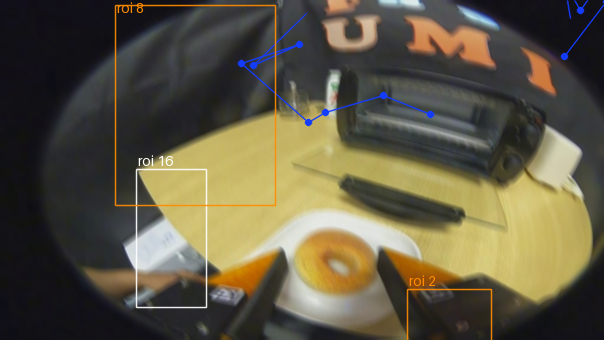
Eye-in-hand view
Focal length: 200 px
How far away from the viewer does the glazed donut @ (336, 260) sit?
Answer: The camera is 5.6 inches from the glazed donut @ (336, 260).
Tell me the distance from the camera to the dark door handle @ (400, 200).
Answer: The dark door handle @ (400, 200) sits about 7.2 inches away.
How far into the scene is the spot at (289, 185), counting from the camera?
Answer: 11.2 inches from the camera.
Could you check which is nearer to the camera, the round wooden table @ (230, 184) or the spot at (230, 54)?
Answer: Should be the round wooden table @ (230, 184).
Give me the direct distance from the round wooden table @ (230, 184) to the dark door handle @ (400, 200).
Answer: Somewhere around 9.7 inches.
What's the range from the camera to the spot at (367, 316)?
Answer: Somewhere near 4.0 inches.
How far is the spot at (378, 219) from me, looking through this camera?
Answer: Estimated at 8.2 inches.
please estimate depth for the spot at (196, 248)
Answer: 7.4 inches from the camera.
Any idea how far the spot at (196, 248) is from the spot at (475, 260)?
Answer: Close to 12.2 inches.
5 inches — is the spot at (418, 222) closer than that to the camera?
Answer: no
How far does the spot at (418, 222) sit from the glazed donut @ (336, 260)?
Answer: They're about 4.4 inches apart.
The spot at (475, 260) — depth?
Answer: The camera is 4.8 inches from the spot at (475, 260).
